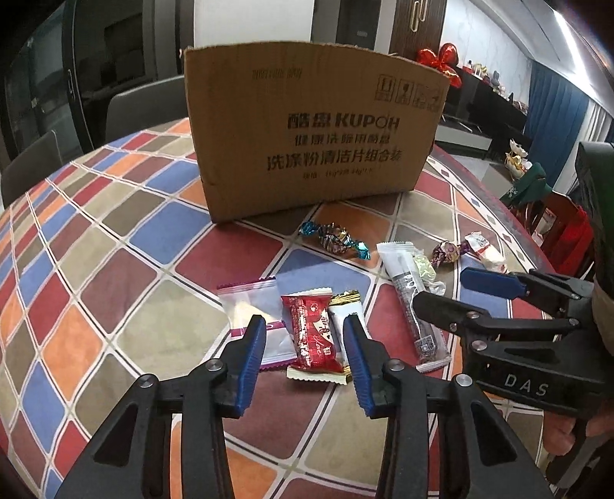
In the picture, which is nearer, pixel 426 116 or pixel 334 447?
pixel 334 447

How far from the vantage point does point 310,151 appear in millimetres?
172

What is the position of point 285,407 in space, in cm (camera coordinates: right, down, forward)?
(-1.1, 8.5, 11.8)

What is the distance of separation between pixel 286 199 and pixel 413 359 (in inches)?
6.51

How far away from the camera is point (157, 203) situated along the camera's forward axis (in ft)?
0.724

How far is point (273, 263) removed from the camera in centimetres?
18.2

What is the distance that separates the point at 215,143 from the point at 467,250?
23.8 cm

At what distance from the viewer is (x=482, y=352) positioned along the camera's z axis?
0.225 ft

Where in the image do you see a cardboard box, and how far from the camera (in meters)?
(315, 146), 0.170 meters

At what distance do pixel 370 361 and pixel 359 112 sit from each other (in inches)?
6.80

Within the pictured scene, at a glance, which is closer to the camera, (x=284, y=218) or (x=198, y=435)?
(x=198, y=435)

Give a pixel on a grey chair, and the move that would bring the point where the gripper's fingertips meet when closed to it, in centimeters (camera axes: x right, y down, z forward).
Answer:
(146, 104), offset (-40.0, -43.3, 26.7)

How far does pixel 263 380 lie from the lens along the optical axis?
127mm

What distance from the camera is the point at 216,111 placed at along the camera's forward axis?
12.2 centimetres

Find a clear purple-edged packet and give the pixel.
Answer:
[253,307]

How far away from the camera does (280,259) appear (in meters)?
0.184

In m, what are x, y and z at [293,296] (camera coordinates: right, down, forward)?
(-0.007, 0.023, 0.152)

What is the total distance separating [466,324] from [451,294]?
0.307ft

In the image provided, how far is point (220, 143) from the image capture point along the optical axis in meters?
0.140

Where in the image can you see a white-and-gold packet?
(344, 311)

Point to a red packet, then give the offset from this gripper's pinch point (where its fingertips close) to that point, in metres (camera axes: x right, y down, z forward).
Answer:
(313, 334), offset (0.005, 0.007, -0.001)

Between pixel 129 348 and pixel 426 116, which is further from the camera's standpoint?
pixel 426 116
